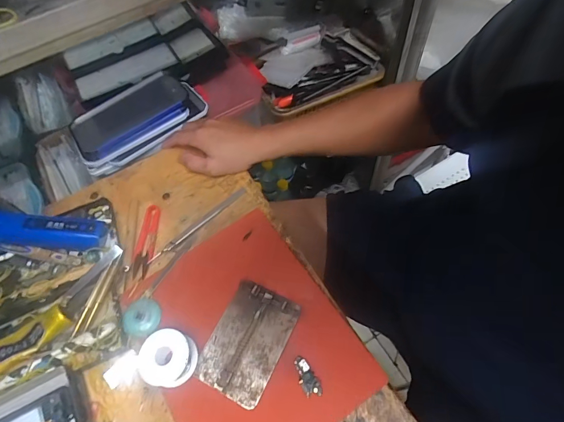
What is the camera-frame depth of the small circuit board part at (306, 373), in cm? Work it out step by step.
Edge pixels: (295, 358), (319, 396)
True size parallel to the image plane ≈ 4.8 cm
Size in pixels = √((319 - 295)² + (396 - 358)²) = 45 px
Focal length ≈ 360 px
Depth = focal length · true size / size in pixels = 360 · 4.8 / 45 = 38.4 cm
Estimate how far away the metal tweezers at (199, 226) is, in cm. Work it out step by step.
Edge pixels: (150, 263), (244, 188)
True size parallel to the image plane ≈ 16.3 cm
Size in pixels = √((244 - 150)² + (263 - 188)²) = 120 px
Depth = focal length · true size / size in pixels = 360 · 16.3 / 120 = 48.9 cm
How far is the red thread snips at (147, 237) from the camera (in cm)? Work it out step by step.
Edge pixels: (155, 205), (134, 279)
True size parallel to the image plane ≈ 10.5 cm
Size in pixels = √((155 - 134)² + (279 - 205)²) = 77 px
Depth = focal length · true size / size in pixels = 360 · 10.5 / 77 = 49.1 cm
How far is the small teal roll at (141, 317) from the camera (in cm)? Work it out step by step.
Edge pixels: (142, 296), (142, 337)
True size parallel to the image plane ≈ 4.8 cm
Size in pixels = 337 - 296 = 41 px
Depth = focal length · true size / size in pixels = 360 · 4.8 / 41 = 42.1 cm
